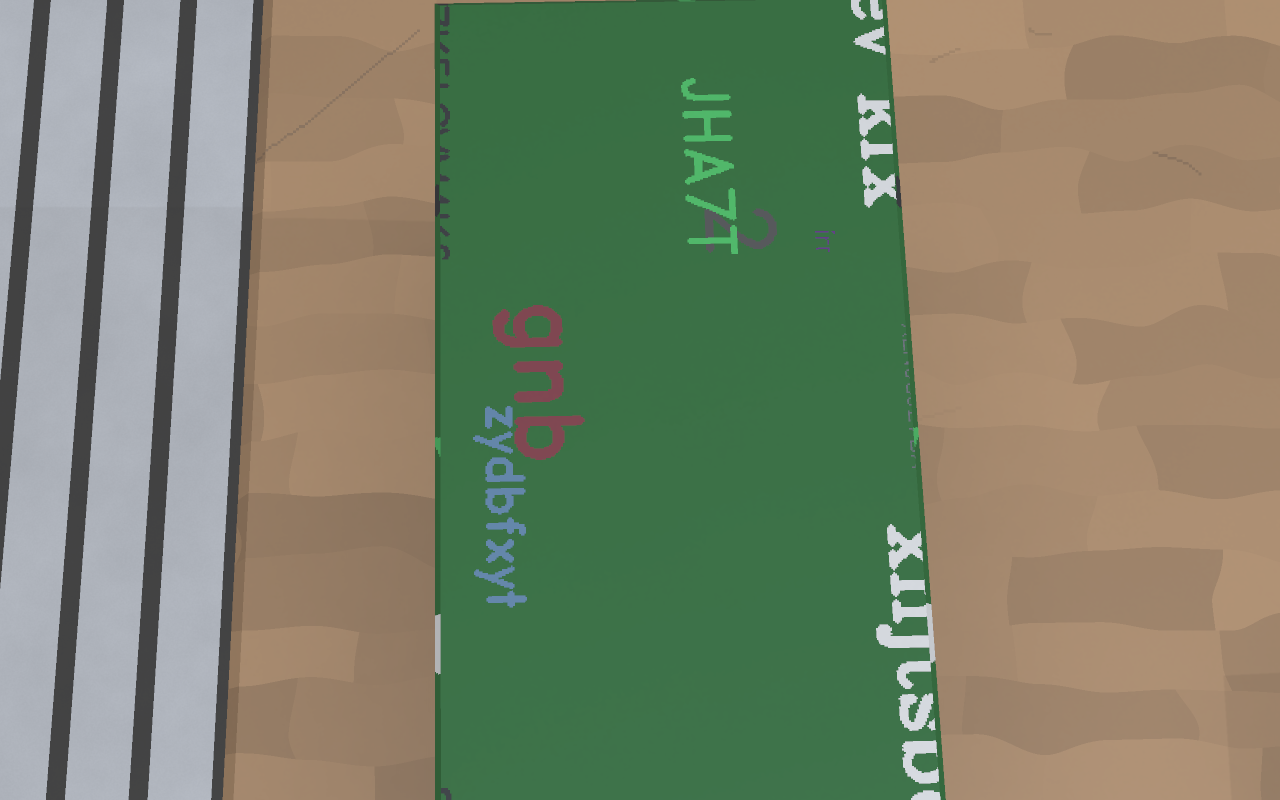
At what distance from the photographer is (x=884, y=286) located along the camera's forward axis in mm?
360

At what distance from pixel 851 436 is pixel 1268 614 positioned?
0.359 feet

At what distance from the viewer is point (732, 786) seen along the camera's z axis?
1.095 feet

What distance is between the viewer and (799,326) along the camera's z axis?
0.358m

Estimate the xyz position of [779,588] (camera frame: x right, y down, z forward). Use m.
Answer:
(0.018, 0.025, 0.344)

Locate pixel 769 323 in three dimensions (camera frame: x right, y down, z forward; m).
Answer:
(0.018, -0.010, 0.358)

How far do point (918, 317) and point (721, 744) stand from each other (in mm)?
130

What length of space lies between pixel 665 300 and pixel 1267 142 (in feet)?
0.492

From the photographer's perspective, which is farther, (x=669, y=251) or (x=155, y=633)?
(x=155, y=633)

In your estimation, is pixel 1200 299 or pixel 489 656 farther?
pixel 1200 299

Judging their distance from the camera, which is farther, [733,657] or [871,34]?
[871,34]

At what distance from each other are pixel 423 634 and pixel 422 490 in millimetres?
25

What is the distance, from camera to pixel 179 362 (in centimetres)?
118.2

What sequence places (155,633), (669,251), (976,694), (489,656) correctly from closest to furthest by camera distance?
(489,656) → (669,251) → (976,694) → (155,633)

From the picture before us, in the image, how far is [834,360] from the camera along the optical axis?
35.6 cm

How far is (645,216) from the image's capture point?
1.193 feet

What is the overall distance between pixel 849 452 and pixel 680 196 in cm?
4.4

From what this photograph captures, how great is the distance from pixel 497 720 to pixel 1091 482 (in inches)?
5.45

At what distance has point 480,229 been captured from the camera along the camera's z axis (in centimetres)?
36.2

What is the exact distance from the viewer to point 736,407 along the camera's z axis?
13.90 inches

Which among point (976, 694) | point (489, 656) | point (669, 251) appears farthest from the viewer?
point (976, 694)

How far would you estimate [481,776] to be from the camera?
1.094 feet

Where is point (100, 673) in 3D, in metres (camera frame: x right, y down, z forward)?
(-0.233, 0.118, 1.128)
